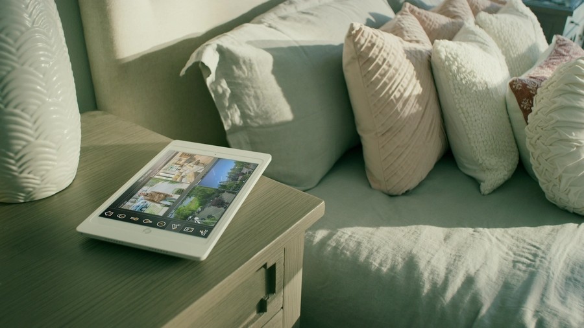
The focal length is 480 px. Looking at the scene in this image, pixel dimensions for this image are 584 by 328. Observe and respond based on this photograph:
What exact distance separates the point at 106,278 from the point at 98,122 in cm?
42

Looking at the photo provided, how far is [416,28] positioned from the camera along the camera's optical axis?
1.21 metres

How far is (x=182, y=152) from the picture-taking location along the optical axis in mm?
717

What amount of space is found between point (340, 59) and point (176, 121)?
388mm

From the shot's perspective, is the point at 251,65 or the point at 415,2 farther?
the point at 415,2

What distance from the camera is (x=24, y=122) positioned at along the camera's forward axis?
0.54 meters

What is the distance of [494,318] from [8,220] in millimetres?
728

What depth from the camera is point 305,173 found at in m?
1.03

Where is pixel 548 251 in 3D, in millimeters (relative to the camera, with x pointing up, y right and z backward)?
(-165, 481, -899)

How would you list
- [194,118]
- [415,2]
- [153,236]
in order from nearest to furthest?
[153,236]
[194,118]
[415,2]

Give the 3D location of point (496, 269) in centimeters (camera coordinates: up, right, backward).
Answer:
(-19, 36, -86)

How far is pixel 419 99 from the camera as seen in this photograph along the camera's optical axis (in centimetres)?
104

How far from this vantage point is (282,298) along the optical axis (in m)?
0.69

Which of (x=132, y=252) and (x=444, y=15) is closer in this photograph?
(x=132, y=252)

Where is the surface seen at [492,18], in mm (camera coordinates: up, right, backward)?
(420, 579, -1384)

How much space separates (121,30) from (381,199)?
623 mm

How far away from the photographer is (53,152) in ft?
1.94

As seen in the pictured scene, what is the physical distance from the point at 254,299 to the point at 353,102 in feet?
1.75

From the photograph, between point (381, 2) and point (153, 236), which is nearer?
point (153, 236)

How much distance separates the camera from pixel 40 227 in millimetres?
581

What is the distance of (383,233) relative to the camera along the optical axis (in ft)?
3.07

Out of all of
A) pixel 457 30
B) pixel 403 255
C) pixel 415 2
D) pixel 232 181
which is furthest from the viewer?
pixel 415 2

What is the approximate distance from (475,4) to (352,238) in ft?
3.53
